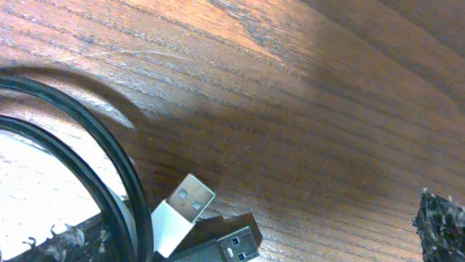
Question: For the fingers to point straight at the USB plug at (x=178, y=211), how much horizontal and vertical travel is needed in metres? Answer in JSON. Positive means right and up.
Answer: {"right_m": -0.031, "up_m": 0.007}

